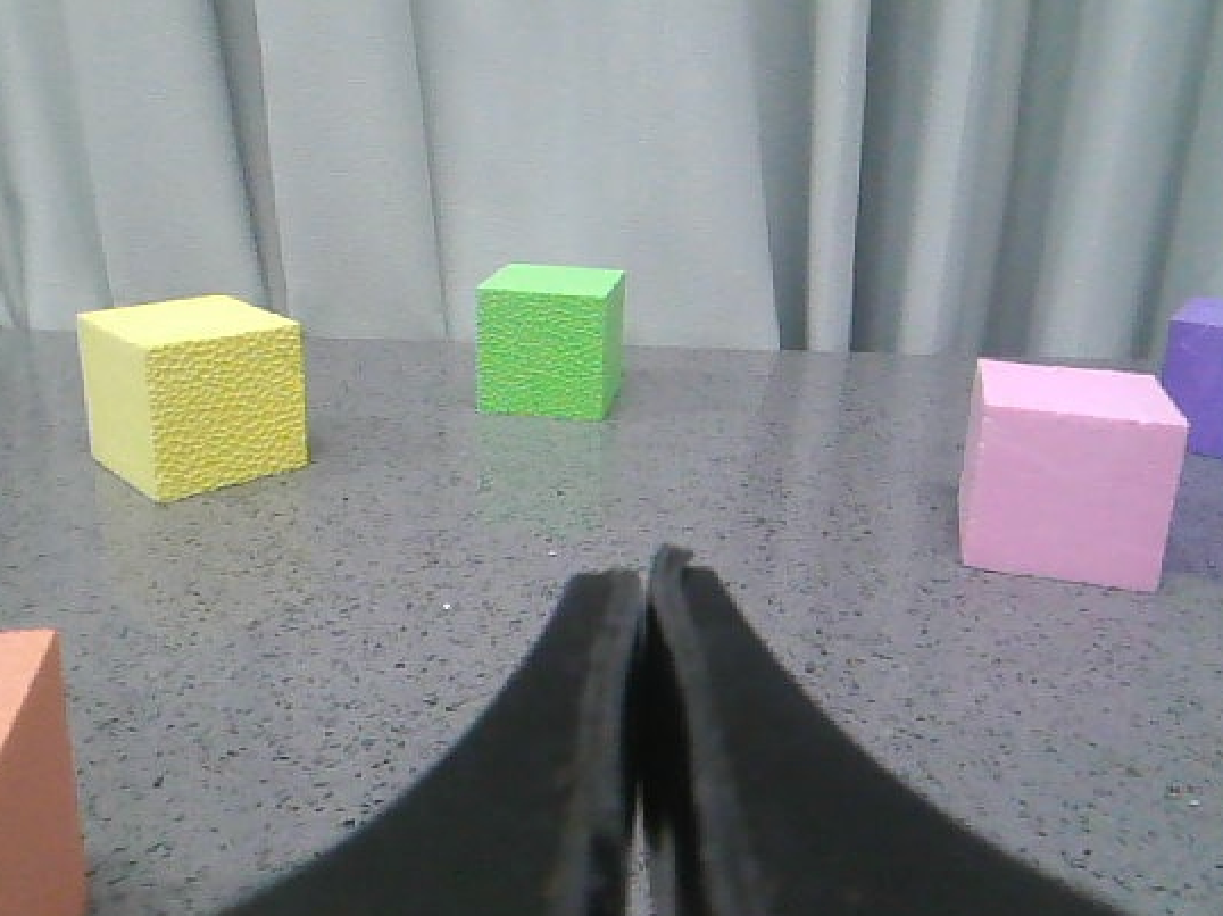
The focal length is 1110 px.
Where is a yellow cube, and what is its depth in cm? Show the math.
Pixel: (192, 378)
Edges: (86, 411), (303, 384)
Span in pixels = sqrt((303 - 86)^2 + (411 - 384)^2) = 219 px
Physical span: about 8.4 cm
Depth = focal length * physical span / span in pixels = 1110 * 8.4 / 219 = 42.6 cm
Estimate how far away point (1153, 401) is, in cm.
38.1
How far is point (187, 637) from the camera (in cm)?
32.4
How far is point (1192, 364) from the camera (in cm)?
50.1
